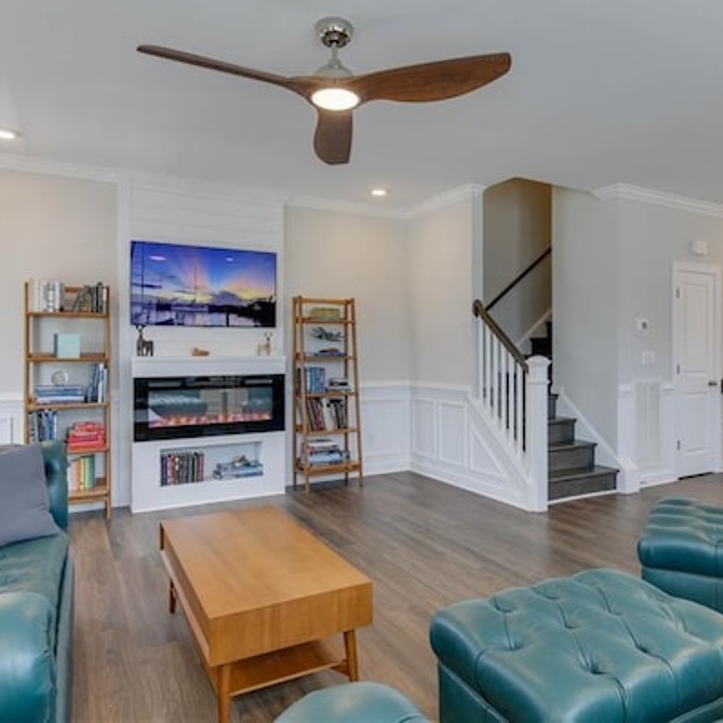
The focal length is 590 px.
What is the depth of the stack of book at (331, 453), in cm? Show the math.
Endpoints: (307, 454), (349, 453)
True size ≈ 39.8 cm
Apparent size = √((349 − 307)² + (454 − 453)²) = 42 px
Distance = focal length × true size ÷ apparent size = 590 × 39.8 ÷ 42 = 559.1 cm
